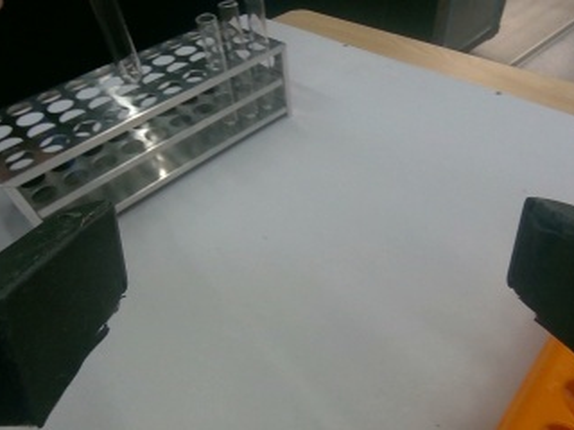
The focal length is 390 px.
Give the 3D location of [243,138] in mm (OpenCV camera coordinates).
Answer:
(-42, -73, 372)

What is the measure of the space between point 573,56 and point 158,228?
2202mm

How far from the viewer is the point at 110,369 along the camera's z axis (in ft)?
0.738

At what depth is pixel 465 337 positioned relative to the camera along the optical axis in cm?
21.8

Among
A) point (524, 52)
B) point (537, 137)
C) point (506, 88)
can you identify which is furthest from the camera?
point (524, 52)

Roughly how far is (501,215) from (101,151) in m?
0.303

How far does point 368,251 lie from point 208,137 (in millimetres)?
174

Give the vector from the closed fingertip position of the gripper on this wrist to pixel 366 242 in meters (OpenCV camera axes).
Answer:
(0.046, 0.013, 0.159)

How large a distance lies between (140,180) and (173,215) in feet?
0.133

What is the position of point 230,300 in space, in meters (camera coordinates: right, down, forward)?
(-0.036, 0.055, 0.250)

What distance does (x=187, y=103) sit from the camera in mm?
334

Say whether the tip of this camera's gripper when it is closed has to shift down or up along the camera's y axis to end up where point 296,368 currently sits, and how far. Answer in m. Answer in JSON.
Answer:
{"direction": "down", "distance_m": 0.079}

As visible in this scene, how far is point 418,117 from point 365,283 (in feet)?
0.649

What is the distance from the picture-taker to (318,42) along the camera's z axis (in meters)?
0.508

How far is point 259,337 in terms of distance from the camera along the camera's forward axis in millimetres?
230

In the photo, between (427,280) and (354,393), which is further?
(427,280)

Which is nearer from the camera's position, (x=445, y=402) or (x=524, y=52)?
(x=445, y=402)

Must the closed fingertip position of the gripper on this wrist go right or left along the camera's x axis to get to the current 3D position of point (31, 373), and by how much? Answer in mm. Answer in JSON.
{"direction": "left", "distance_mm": 48}

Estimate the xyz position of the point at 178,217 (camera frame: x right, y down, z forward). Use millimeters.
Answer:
(-85, 2, 306)

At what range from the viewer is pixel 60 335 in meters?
0.065

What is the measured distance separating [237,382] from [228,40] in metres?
0.283

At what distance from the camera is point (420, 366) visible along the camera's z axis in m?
0.210

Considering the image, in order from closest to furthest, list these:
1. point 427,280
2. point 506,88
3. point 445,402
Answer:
point 445,402 < point 427,280 < point 506,88

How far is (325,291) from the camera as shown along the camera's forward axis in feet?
0.812

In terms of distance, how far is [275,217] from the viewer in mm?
296

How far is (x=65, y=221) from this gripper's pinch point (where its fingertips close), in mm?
64
